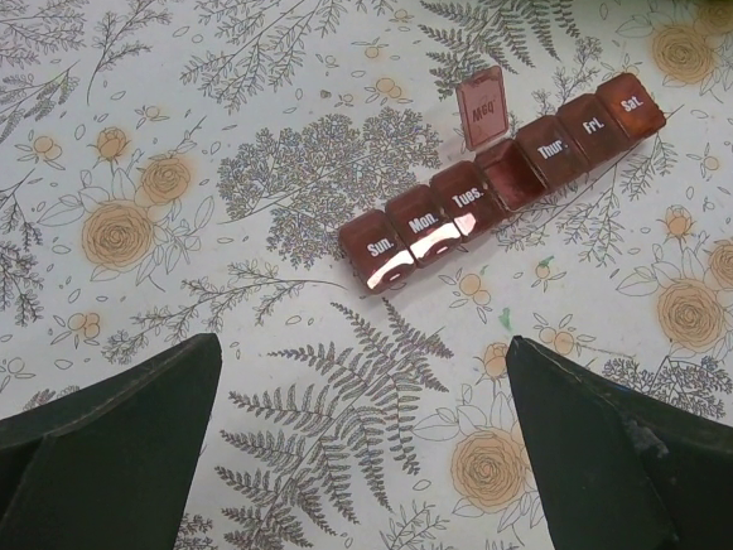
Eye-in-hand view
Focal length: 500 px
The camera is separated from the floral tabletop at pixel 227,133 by 29.1 centimeters.
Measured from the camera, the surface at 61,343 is 25.8 centimeters away.
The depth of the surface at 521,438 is 25.8 centimeters.
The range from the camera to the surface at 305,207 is 28.2 centimeters.
